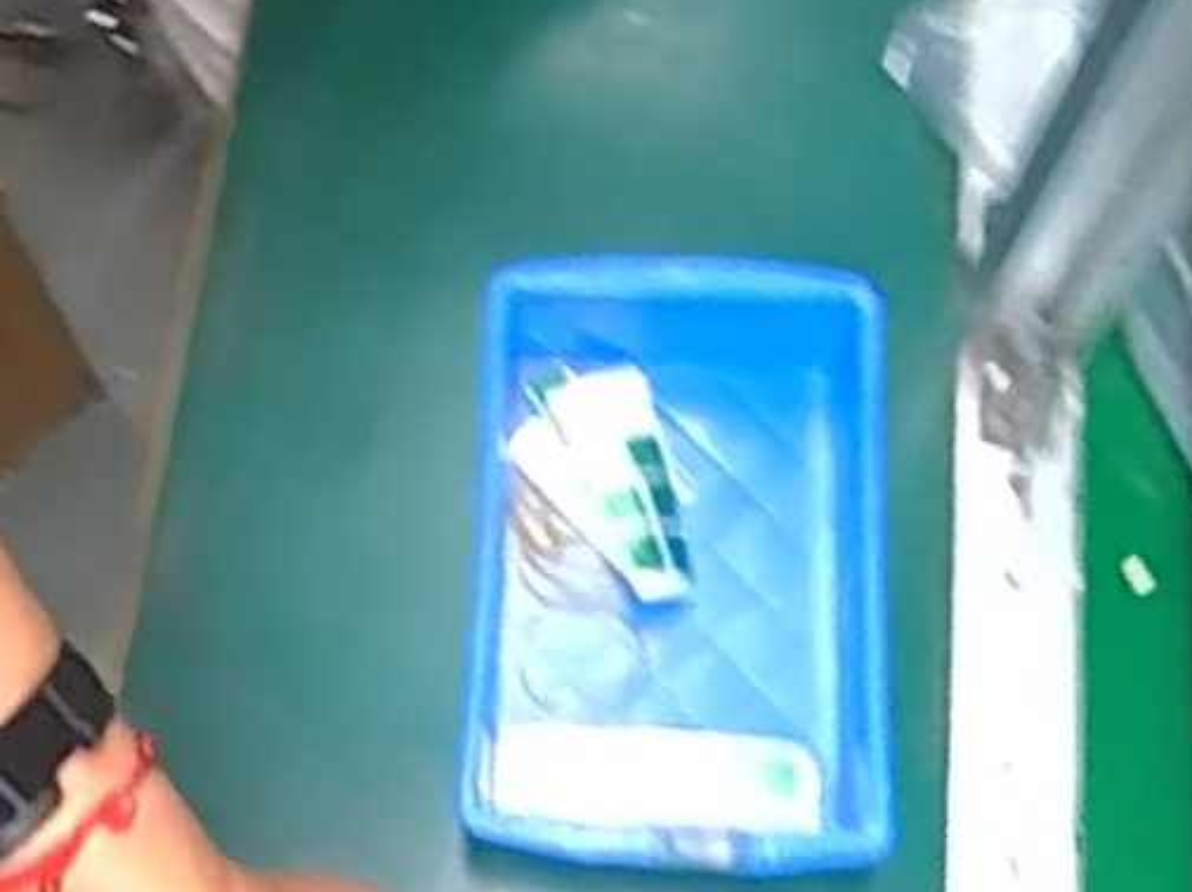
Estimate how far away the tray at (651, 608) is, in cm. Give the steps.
Endpoints: (675, 257), (675, 873)
Physical size ≈ 21.5 cm
Size in the image = 873 − 257 = 616 px
Focal length ≈ 1720 px
Distance from the camera = focal length × physical size ÷ size in the image = 1720 × 21.5 ÷ 616 = 60.0 cm
